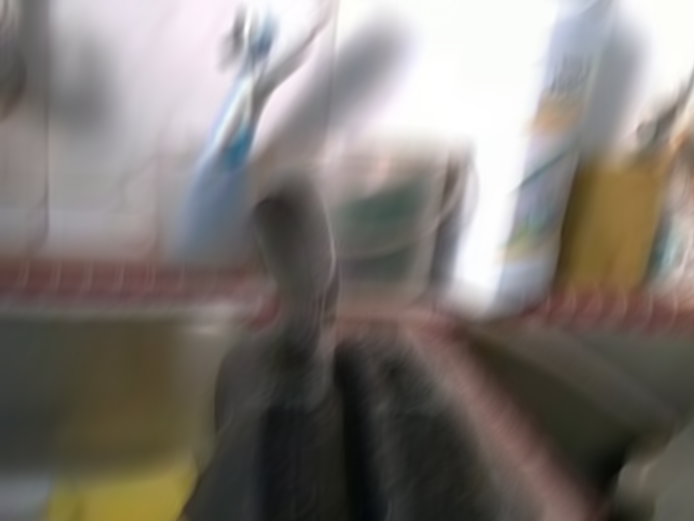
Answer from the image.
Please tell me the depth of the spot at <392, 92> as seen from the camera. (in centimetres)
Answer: approximately 57.8cm
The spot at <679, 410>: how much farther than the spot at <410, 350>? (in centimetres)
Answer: approximately 50.9cm
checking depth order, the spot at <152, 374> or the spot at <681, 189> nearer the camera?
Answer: the spot at <152, 374>
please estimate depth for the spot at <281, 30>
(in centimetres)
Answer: approximately 46.8cm
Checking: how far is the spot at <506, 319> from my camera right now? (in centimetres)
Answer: approximately 53.7cm
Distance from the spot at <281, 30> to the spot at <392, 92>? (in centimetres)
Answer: approximately 13.1cm
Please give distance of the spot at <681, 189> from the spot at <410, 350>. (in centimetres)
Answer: approximately 57.8cm
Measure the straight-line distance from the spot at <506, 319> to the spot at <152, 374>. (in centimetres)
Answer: approximately 23.3cm
